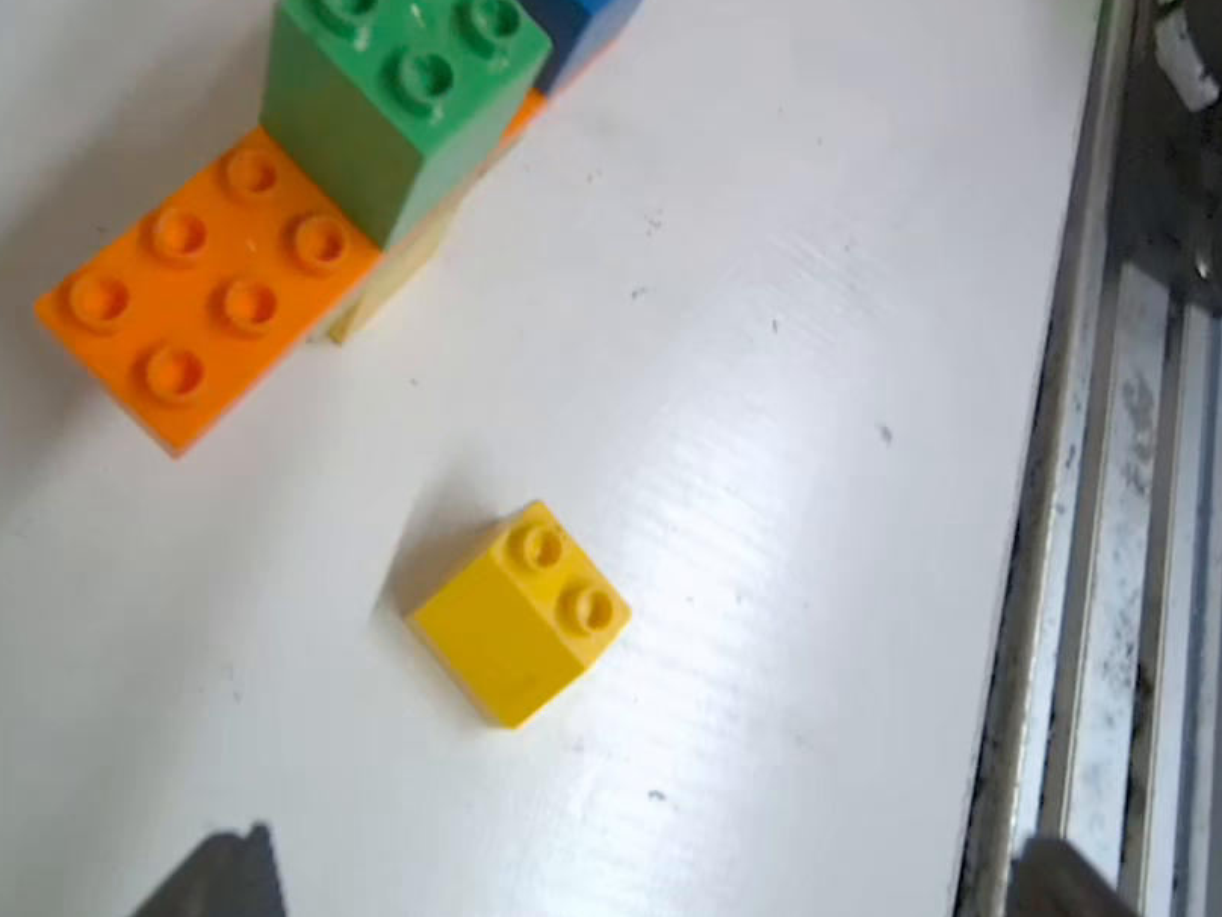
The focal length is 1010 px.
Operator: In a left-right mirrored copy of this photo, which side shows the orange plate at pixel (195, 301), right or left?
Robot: right
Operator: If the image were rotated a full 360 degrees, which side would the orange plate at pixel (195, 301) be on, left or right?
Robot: left
